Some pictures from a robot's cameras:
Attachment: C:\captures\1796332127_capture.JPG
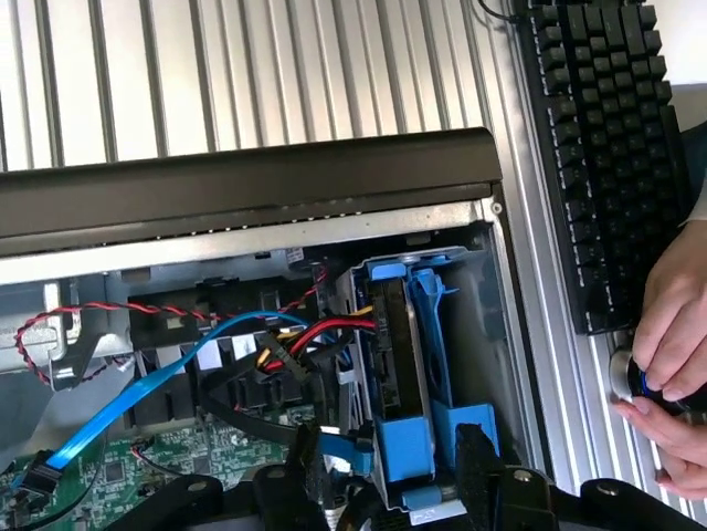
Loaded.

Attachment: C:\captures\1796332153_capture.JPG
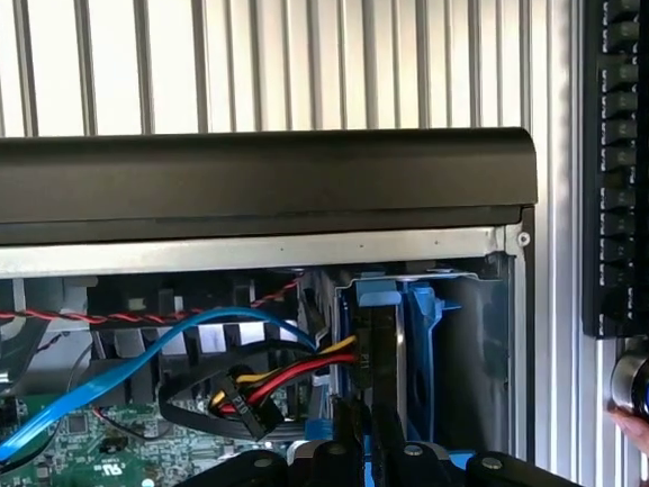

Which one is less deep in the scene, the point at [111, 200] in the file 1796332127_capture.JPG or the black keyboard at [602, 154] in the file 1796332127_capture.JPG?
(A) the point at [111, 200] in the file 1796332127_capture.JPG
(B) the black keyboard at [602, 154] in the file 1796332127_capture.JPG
A

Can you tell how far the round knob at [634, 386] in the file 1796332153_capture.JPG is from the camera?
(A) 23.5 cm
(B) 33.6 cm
B

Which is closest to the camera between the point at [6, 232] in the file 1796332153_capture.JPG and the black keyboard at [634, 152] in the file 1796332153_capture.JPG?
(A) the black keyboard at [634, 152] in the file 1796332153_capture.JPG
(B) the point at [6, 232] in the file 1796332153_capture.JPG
B

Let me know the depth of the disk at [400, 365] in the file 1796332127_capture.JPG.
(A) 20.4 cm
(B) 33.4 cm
A

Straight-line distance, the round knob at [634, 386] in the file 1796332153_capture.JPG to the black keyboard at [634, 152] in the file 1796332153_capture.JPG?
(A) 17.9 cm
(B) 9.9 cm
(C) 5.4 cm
A

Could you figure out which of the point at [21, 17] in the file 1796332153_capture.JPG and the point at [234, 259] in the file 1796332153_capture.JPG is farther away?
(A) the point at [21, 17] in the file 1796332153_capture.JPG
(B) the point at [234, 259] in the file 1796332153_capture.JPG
A

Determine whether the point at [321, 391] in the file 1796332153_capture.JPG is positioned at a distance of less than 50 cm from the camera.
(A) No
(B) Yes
B

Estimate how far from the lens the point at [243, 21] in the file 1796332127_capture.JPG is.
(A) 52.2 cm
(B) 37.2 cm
B

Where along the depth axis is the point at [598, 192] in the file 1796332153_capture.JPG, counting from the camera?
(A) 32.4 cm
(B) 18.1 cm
A

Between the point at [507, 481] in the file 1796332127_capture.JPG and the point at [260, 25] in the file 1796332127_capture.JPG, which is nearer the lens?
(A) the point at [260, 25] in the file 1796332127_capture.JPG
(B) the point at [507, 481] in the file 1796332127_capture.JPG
B

